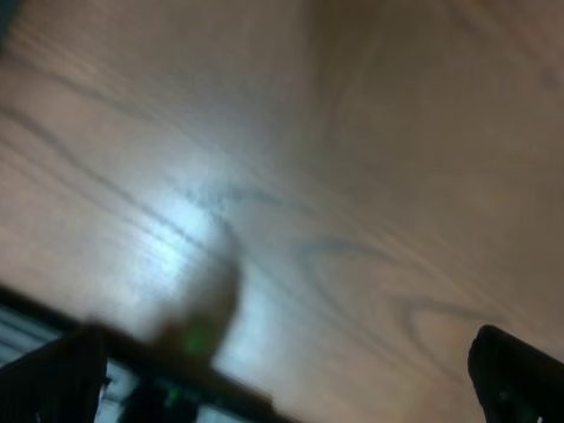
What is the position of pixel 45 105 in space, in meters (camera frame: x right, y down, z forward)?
(-0.185, -0.083, 0.298)

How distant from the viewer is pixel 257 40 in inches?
11.33

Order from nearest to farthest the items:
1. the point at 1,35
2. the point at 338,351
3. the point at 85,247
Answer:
the point at 1,35 < the point at 85,247 < the point at 338,351

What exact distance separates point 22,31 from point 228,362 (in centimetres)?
32.5

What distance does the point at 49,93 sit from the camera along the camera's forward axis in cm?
29.5

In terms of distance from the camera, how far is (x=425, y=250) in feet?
1.11

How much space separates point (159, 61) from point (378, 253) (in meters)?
0.24

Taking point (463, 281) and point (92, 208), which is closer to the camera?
point (92, 208)

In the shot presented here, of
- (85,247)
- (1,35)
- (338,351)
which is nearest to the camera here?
(1,35)

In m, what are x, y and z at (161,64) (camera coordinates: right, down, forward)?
(-0.092, -0.113, 0.291)

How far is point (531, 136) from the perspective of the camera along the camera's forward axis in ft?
1.02

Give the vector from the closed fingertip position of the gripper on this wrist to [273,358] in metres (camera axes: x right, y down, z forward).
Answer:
(-0.008, 0.108, 0.272)

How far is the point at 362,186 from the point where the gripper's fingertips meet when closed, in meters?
0.24

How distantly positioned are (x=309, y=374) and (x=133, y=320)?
176 mm

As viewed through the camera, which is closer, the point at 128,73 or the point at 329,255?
the point at 128,73

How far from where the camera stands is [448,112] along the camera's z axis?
0.30 m

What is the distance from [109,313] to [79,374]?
29.3 cm

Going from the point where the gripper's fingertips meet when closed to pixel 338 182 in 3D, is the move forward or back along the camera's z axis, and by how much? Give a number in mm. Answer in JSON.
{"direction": "forward", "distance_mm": 224}

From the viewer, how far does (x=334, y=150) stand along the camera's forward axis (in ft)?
1.02

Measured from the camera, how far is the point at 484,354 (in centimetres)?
8.8

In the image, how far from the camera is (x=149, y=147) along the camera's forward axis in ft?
1.01

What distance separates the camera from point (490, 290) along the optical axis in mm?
350

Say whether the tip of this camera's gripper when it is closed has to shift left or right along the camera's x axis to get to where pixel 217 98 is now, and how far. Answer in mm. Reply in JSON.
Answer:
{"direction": "left", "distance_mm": 50}

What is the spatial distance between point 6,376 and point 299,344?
12.55 inches

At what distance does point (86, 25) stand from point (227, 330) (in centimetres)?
27.8

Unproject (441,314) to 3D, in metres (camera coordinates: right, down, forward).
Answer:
(0.150, 0.097, 0.356)

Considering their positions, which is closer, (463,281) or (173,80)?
(173,80)
